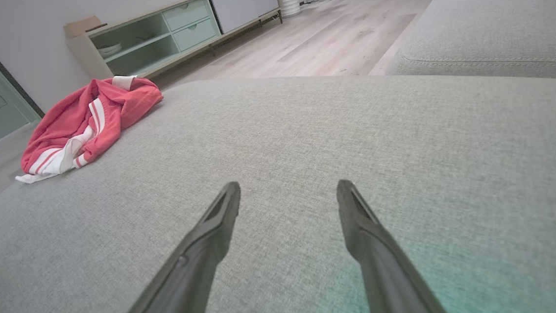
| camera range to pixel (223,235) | 3 inches |
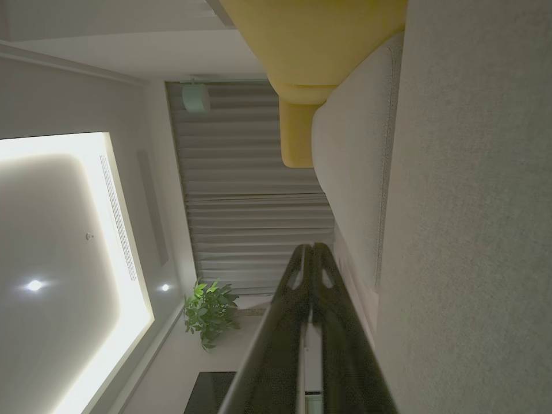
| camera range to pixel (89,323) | 116 inches |
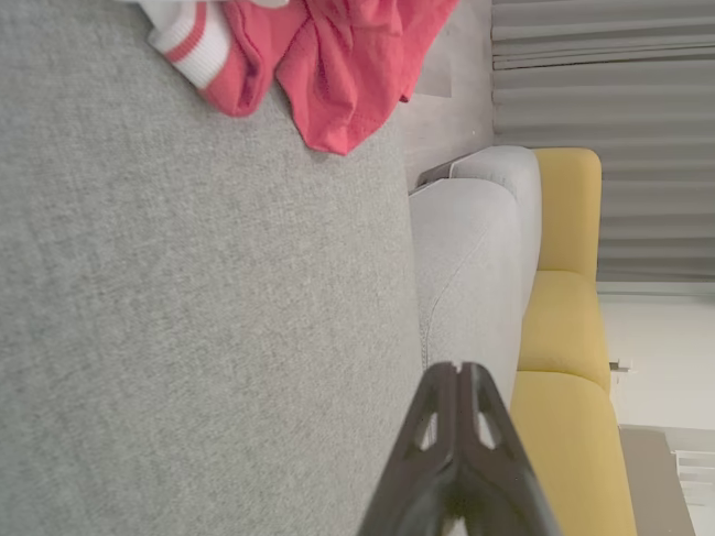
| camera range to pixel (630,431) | 72 inches |
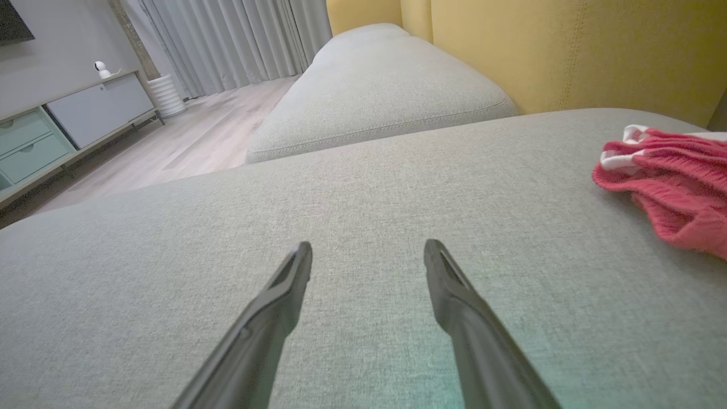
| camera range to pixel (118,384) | 6 inches |
